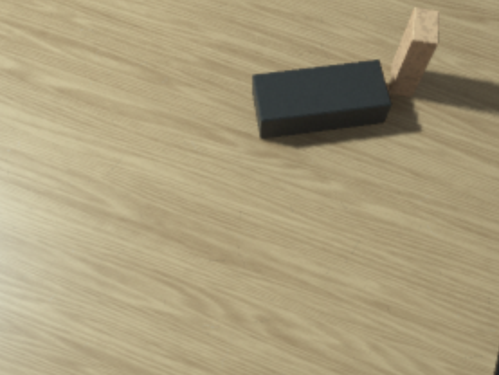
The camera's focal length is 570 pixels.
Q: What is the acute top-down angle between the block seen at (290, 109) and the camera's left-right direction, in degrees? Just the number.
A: 9
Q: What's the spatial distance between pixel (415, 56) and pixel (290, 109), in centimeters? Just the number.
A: 9.3
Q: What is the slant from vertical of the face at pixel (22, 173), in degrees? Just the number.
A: 90
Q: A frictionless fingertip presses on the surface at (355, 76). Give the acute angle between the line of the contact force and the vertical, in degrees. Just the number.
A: 0
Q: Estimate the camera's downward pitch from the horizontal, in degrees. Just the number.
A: 68
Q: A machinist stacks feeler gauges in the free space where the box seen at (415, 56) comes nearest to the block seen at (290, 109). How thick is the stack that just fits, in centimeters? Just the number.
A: 1.0
